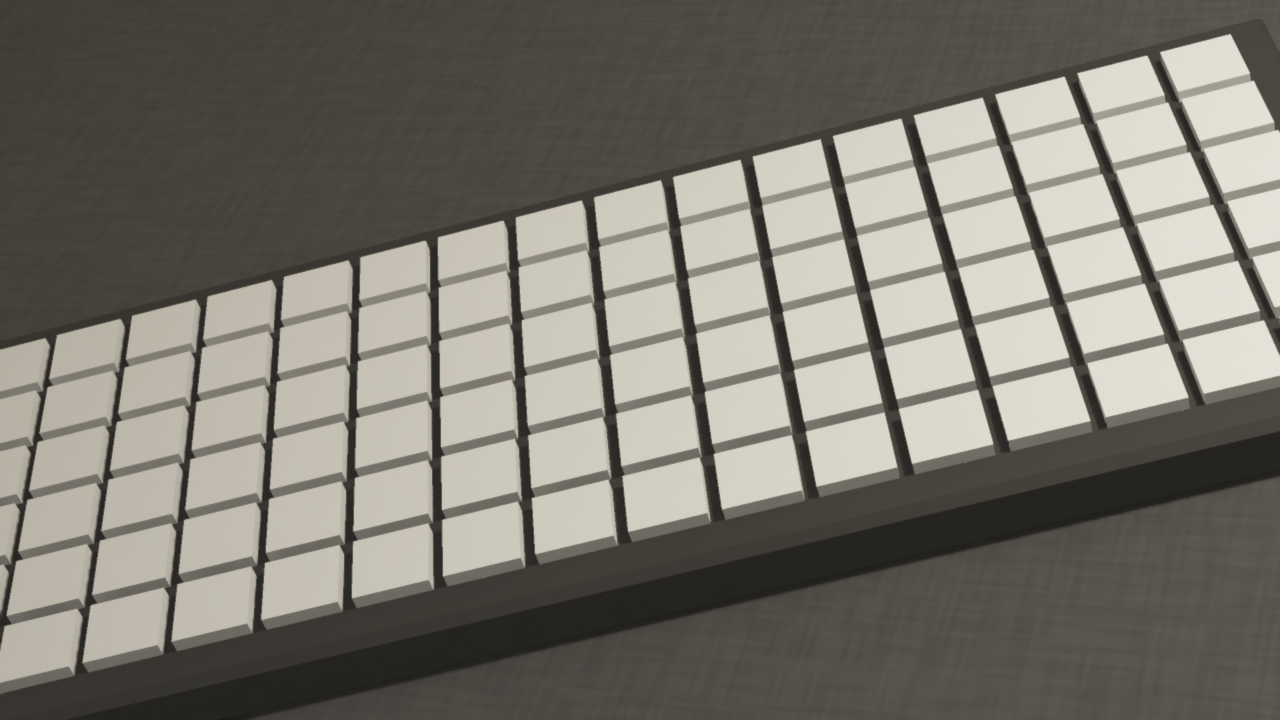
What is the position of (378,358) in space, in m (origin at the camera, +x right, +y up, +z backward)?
(-0.058, 0.000, -0.520)

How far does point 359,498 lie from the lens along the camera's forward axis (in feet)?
1.60

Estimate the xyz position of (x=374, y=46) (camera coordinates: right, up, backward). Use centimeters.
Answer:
(-7.4, 8.7, -65.2)

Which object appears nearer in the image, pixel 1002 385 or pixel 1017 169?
pixel 1002 385

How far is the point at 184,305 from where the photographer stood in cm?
55.4

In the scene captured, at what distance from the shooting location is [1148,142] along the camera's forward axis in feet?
1.66

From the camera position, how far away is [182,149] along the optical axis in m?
0.64

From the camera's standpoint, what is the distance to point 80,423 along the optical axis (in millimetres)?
531

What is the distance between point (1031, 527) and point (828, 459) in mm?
41

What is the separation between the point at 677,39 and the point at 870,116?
0.07 metres

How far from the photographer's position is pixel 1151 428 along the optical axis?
1.470 feet

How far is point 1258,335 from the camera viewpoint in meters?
0.46

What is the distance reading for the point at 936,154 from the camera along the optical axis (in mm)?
524

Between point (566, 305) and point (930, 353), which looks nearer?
point (930, 353)

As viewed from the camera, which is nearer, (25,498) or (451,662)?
(451,662)

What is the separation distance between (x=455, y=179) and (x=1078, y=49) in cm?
15.8

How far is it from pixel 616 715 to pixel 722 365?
0.08 metres

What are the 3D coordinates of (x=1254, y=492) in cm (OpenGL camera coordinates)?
(11.8, -2.5, -44.8)

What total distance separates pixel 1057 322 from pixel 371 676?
0.15 m

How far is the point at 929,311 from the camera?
48.5 cm

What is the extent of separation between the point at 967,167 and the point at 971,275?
0.04m
